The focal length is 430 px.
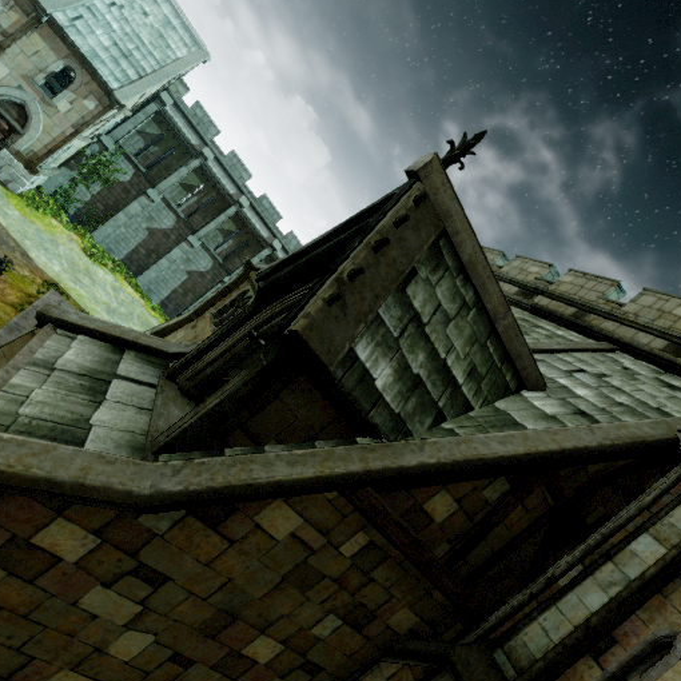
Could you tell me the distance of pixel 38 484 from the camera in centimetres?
417

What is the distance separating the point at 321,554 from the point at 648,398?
7529mm

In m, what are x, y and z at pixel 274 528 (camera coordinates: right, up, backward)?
(-0.84, -2.44, -5.48)

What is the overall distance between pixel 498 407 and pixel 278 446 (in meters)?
4.15

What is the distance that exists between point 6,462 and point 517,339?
24.8ft

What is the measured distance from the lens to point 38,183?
86.0ft

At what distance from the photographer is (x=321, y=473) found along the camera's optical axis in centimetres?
513

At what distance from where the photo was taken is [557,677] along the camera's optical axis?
577 centimetres

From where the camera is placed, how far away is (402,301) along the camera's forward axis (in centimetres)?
627

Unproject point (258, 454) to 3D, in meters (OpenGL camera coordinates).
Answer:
(-1.02, -1.45, -5.37)

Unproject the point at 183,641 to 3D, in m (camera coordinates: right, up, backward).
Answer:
(-2.11, -4.08, -5.70)

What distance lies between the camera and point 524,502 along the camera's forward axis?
6.82m

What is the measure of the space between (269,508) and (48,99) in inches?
1043

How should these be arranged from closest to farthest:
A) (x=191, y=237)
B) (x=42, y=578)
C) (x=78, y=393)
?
1. (x=42, y=578)
2. (x=78, y=393)
3. (x=191, y=237)

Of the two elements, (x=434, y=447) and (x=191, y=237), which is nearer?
(x=434, y=447)

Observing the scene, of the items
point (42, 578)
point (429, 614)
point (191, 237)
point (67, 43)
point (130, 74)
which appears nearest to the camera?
point (42, 578)

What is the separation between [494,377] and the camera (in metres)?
7.82

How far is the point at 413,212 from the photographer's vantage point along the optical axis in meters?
6.24

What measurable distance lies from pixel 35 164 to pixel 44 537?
25.5 m

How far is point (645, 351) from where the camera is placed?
10996 mm

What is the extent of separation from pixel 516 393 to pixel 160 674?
7.37 meters

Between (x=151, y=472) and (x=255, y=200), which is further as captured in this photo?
(x=255, y=200)

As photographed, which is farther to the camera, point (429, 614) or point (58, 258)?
point (58, 258)
